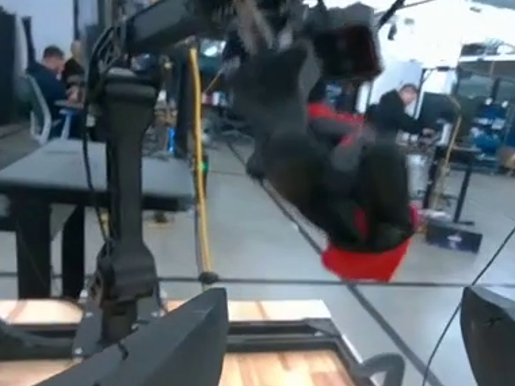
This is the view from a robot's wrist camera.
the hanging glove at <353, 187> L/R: right
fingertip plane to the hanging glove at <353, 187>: 16 cm
